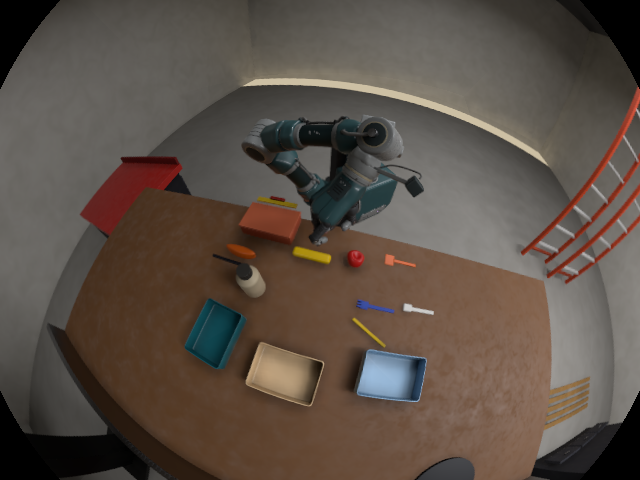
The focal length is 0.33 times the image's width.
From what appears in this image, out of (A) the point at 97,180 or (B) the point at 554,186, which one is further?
(B) the point at 554,186

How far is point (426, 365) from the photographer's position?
507 millimetres

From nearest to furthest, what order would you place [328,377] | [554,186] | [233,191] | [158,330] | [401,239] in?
[328,377]
[158,330]
[401,239]
[233,191]
[554,186]

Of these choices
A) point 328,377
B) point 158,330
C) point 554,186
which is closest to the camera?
point 328,377

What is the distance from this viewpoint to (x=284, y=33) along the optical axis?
3834 millimetres

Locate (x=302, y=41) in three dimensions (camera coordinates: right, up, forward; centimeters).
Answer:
(-47.5, 539.3, 399.7)

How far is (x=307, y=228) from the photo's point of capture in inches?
30.65

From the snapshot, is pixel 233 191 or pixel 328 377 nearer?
pixel 328 377

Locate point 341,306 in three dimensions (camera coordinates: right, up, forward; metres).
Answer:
(0.065, -0.200, 0.619)

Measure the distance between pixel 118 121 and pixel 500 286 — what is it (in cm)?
472.8

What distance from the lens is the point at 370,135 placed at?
30.3cm

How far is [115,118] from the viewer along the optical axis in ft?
6.130

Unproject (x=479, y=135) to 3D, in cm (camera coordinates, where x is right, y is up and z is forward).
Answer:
(367.7, 240.9, 352.7)

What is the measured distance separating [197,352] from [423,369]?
66.1 centimetres

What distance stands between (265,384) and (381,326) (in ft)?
1.233

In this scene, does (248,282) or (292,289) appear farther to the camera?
(292,289)

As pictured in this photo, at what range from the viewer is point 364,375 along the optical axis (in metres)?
0.500

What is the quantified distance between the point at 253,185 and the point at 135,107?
9.655 feet

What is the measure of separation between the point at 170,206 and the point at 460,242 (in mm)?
2403

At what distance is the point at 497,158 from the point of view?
9.883 ft

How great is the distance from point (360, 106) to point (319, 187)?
4010mm

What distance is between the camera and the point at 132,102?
6.713ft

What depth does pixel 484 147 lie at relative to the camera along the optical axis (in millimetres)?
3193
